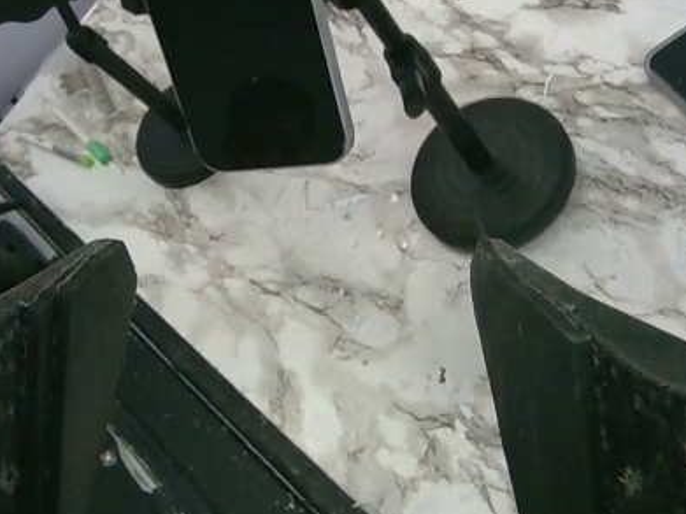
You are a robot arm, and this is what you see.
tool tip to the phone near <239, 21> along axis (centimetres):
11.6
the phone near <239, 21> lateral side:
left
